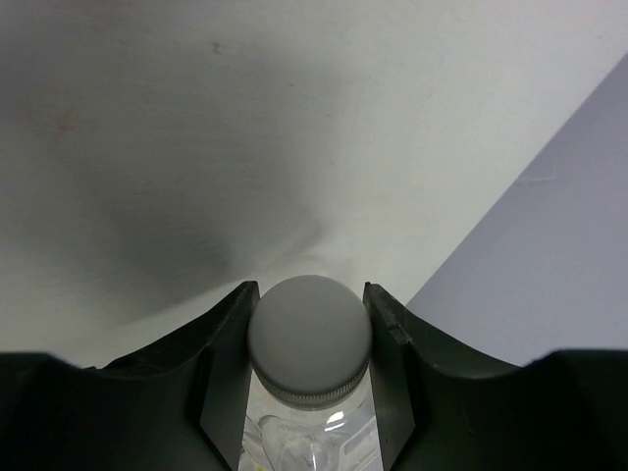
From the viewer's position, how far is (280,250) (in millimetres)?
158

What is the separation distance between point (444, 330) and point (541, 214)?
0.162 m

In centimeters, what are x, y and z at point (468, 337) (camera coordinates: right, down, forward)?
(17.4, 11.3, 42.3)

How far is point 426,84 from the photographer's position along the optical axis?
0.139 meters

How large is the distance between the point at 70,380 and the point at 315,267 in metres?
0.155

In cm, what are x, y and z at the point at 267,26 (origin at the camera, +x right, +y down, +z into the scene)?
(-0.9, -4.5, 8.4)

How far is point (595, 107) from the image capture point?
1.077 feet

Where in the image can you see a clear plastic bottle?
[312,432]

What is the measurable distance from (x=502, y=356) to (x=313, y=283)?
358 millimetres

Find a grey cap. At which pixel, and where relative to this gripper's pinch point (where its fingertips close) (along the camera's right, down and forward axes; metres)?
[310,339], offset (0.000, 0.011, -0.034)

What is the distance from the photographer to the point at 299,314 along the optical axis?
0.393ft

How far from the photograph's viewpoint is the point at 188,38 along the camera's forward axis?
7.5 cm

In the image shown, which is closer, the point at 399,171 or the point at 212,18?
the point at 212,18

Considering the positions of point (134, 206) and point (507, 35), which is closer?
point (134, 206)

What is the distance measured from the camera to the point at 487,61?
0.155 metres

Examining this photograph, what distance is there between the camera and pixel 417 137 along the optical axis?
16.3 cm

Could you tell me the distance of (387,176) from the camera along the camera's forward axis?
17.1 centimetres
